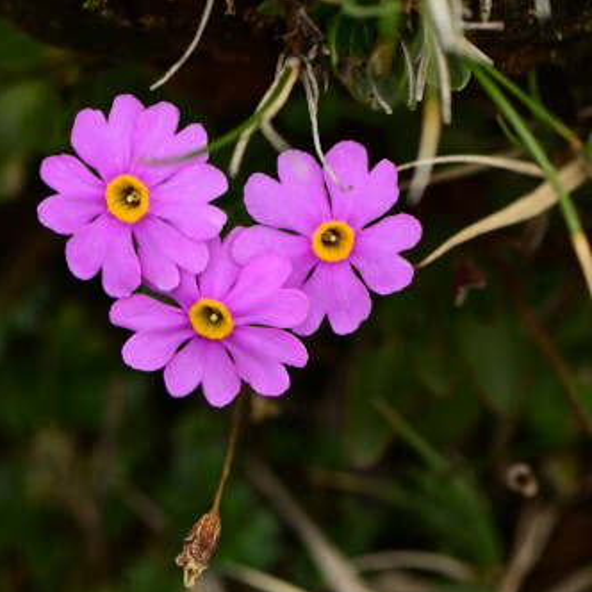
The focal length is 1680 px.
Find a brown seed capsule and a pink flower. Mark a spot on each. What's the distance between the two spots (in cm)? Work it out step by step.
Brown seed capsule: at (200, 548), depth ≈ 14.1 cm
Pink flower: at (134, 197), depth ≈ 13.9 cm
Difference in the image plane ≈ 3.0 cm
Depth difference = 14.1 - 13.9 = 0.2 cm
Straight-line distance = √(difference in the image plane² + depth difference²) = √(3.0² + 0.2²) = 3.0 cm
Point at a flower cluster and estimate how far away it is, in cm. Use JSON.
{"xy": [216, 273], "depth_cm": 13.9}
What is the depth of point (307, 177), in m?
0.138
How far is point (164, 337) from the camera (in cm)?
14.0
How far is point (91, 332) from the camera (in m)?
0.219
